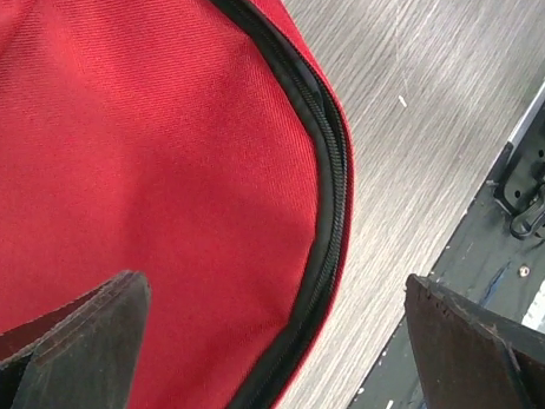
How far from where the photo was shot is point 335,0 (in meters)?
0.29

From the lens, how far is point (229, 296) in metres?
0.21

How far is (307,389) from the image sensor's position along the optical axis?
0.993ft

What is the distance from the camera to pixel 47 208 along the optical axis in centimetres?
20.7

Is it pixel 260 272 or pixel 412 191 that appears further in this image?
pixel 412 191

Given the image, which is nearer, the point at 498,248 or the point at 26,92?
the point at 26,92

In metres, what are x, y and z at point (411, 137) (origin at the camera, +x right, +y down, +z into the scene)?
(0.097, -0.047, 0.322)

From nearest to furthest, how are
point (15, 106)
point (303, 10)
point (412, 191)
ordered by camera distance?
point (15, 106) < point (303, 10) < point (412, 191)

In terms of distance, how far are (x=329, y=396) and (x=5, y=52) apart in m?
0.27

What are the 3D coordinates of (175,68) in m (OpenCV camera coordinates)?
(-0.043, -0.060, 0.209)

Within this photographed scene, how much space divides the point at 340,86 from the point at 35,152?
18.2 cm

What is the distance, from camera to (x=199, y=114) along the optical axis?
0.21 meters

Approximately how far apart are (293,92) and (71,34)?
0.322 ft

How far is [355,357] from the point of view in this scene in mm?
315

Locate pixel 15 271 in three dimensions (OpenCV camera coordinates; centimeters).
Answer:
(-11.3, 3.0, 20.5)

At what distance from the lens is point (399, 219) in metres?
0.32

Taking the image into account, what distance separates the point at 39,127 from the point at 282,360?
14.3cm

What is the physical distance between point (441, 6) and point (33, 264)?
303 millimetres

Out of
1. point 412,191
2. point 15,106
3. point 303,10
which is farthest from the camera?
point 412,191

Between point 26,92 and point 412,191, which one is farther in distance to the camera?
point 412,191

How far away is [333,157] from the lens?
0.605 feet

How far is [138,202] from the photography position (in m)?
0.22

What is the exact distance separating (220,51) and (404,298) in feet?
0.71
